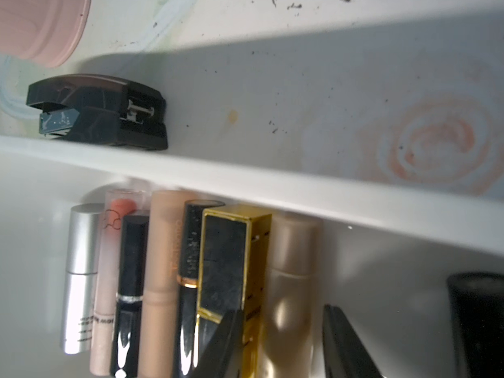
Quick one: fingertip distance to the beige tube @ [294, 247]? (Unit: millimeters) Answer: 24 mm
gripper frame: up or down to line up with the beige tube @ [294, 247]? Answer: up
